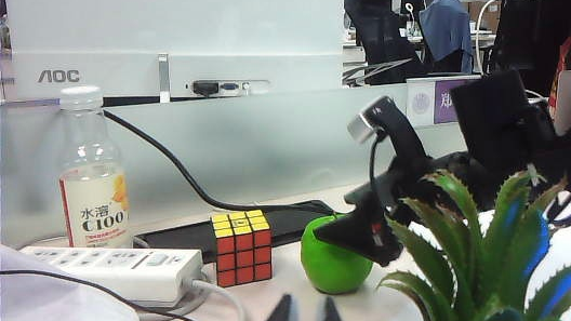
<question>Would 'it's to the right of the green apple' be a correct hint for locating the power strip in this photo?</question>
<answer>no</answer>
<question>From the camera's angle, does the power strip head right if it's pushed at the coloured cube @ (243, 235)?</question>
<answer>yes</answer>
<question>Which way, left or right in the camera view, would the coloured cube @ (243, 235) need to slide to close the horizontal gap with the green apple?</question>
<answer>right</answer>
